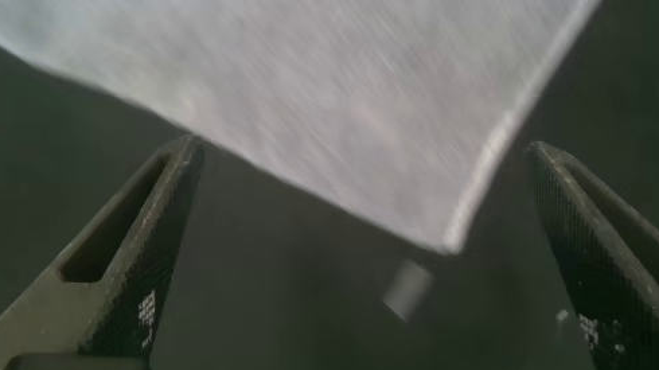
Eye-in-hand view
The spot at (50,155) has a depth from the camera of twenty-three centimetres.
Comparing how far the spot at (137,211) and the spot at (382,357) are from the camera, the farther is the spot at (382,357).
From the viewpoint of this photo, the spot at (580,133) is twenty-four centimetres away.
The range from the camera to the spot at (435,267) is twenty-five centimetres.
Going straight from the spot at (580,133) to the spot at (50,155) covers twenty-nine centimetres.
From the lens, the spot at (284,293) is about twenty-five centimetres away.
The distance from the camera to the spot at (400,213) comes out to twenty-four centimetres.
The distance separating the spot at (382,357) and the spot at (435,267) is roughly six centimetres.
